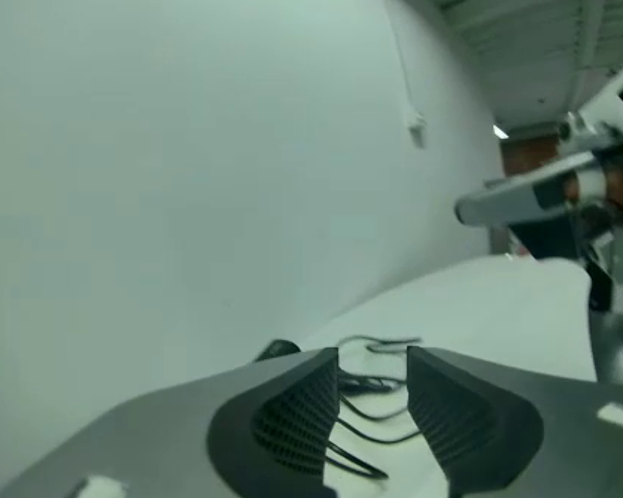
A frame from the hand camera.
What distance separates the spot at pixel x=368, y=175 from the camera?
approximately 61.1 cm
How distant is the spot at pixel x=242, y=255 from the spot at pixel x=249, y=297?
approximately 8.2 cm
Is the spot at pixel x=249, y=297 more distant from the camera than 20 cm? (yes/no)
yes
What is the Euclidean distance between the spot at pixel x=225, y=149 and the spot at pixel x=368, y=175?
approximately 38.4 cm
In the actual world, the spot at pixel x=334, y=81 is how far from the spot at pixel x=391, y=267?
approximately 58.0 cm
